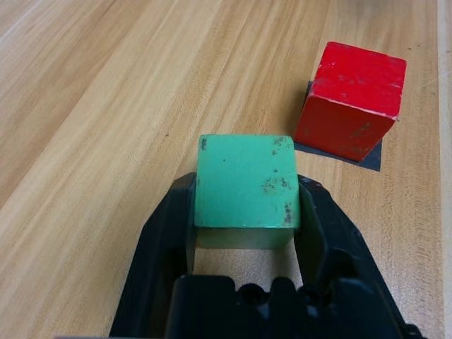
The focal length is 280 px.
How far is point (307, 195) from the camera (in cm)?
9.7
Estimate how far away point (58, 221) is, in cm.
14.2
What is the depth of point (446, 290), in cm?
12.3
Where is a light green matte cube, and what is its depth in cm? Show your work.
Pixel: (247, 199)
Edge pixels: (195, 191), (298, 191)
Apparent size = 298 − 195 = 103 px
Physical size ≈ 3.7 cm
Distance = focal length × physical size / apparent size = 280 × 3.7 / 103 = 10.1 cm
